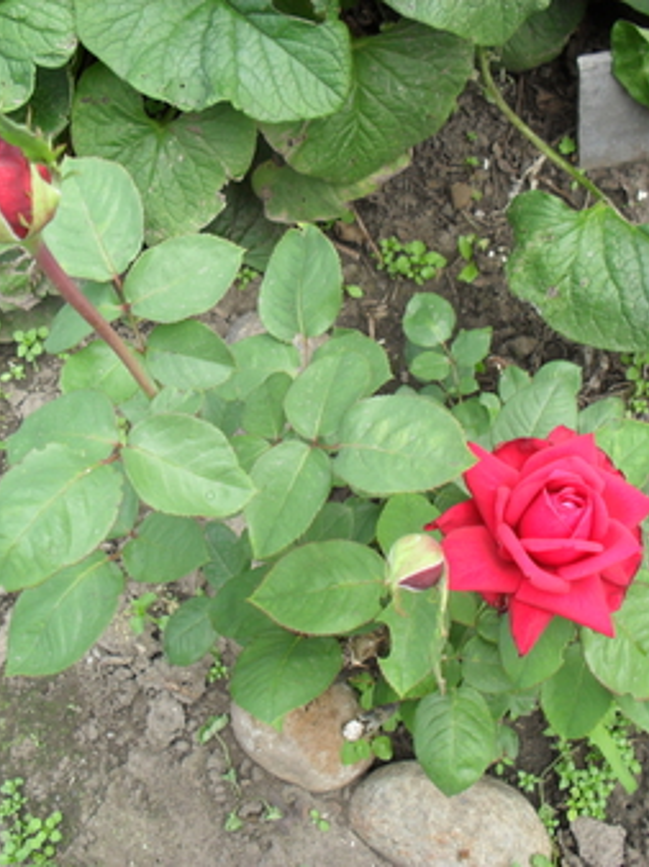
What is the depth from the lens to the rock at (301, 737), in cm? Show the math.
Opposite edges: (234, 737), (360, 711)
Physical span across the view: about 8.7 cm
Span in pixels = sqrt((360 - 234)^2 + (737 - 711)^2) = 129 px
Focal length: about 1170 px
Distance = focal length * physical span / span in pixels = 1170 * 8.7 / 129 = 78.9 cm
